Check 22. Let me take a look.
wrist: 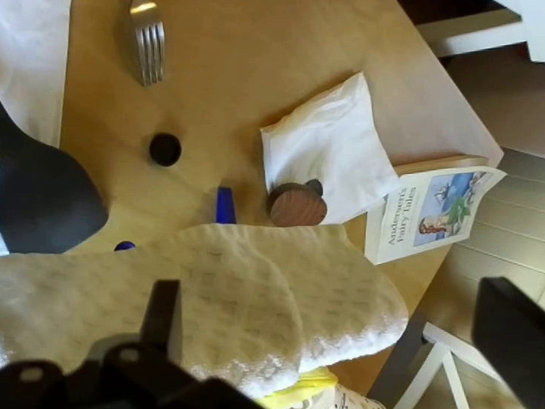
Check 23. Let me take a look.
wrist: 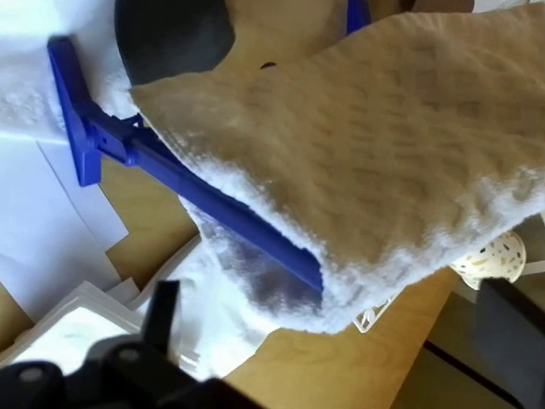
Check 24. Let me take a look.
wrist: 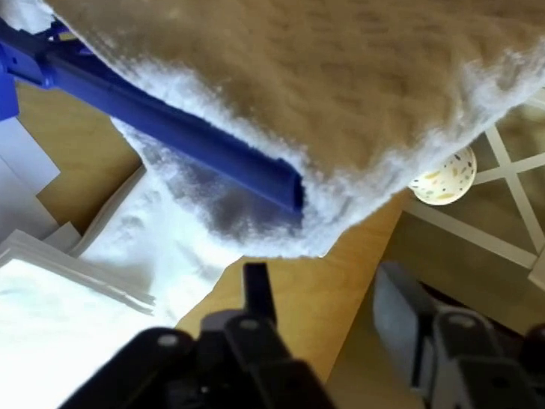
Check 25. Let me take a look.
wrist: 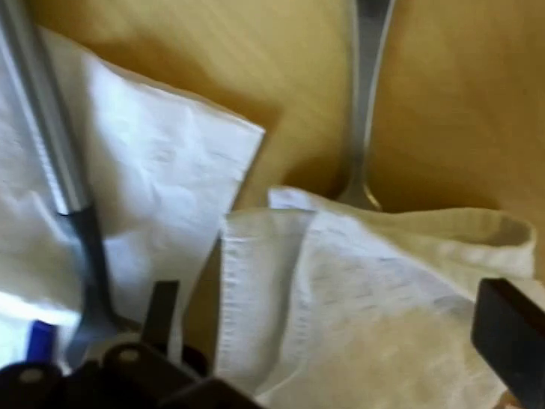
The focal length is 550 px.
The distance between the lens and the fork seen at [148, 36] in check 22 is 0.465m.
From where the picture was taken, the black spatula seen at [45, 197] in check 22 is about 0.444m away.
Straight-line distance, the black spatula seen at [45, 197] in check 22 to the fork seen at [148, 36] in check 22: 0.161m.
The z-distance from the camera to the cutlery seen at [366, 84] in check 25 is 0.264m.
